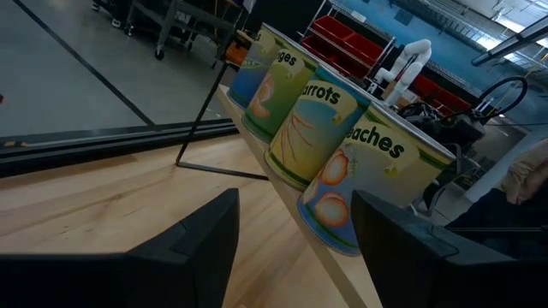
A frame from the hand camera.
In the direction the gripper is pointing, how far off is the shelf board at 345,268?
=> around 5.9 cm
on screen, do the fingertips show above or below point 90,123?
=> below
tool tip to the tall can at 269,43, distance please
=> around 26.3 cm
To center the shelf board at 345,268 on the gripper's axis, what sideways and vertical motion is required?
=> right: 3.8 cm, down: 8.4 cm
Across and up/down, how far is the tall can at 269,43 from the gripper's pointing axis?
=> left: 1.9 cm, up: 7.0 cm
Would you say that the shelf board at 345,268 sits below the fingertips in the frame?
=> yes
